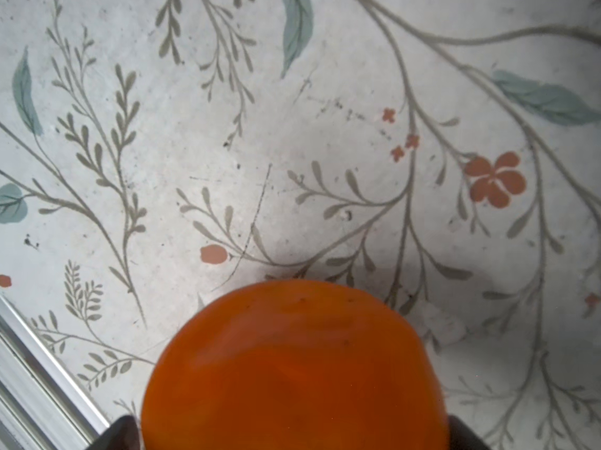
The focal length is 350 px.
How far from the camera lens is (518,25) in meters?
0.09

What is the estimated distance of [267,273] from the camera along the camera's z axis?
0.12 meters

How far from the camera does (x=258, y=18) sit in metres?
0.11

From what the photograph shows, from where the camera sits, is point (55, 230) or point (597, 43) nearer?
point (597, 43)

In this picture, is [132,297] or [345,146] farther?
[132,297]

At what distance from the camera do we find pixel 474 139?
0.10 m

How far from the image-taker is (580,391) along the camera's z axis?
108 mm

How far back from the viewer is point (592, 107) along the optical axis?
0.306 ft

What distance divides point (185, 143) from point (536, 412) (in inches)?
5.50

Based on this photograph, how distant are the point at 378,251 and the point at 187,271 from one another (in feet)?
0.23

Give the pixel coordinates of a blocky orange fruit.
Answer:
[294,390]

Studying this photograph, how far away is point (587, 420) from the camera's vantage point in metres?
0.11

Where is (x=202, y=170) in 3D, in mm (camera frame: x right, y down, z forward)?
(-34, -17, 121)

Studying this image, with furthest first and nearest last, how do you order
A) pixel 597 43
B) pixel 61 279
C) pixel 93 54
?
1. pixel 61 279
2. pixel 93 54
3. pixel 597 43

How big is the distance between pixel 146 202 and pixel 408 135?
0.304ft

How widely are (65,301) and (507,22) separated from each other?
18.0 cm

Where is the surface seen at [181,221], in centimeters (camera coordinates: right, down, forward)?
(-4.3, -0.1, 12.7)

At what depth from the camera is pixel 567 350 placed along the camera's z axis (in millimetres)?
107
